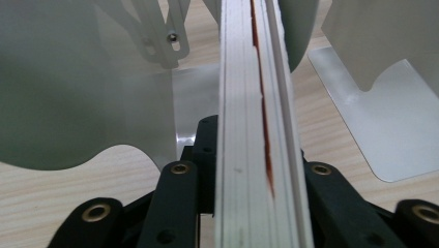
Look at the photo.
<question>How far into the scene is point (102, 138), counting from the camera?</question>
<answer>about 3.2 inches</answer>
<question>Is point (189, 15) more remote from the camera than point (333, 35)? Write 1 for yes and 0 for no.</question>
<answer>1</answer>
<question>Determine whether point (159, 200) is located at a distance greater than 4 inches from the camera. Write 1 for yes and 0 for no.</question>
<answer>0</answer>
